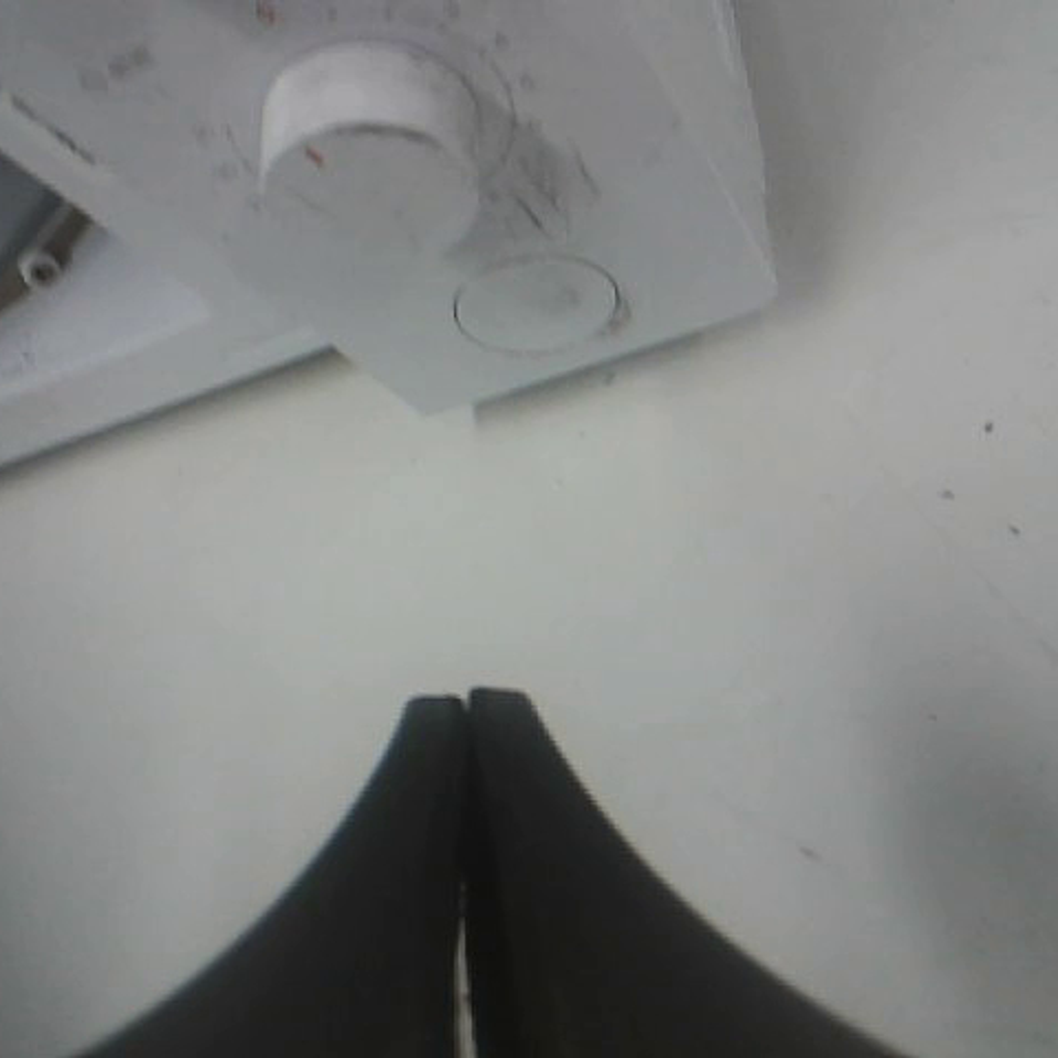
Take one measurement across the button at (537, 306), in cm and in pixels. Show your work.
Real size: about 3.5 cm
Edges: (458, 324), (615, 290)
Apparent size = sqrt((615 - 458)^2 + (324 - 290)^2) = 161 px
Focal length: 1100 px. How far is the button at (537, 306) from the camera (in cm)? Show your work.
Distance from the camera = focal length * real size / apparent size = 1100 * 3.5 / 161 = 23.9 cm
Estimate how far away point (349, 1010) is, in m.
0.063
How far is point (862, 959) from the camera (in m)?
0.200
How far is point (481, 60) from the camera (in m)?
0.179
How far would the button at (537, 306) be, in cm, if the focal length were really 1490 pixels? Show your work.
Distance from the camera = focal length * real size / apparent size = 1490 * 3.5 / 161 = 32.4 cm
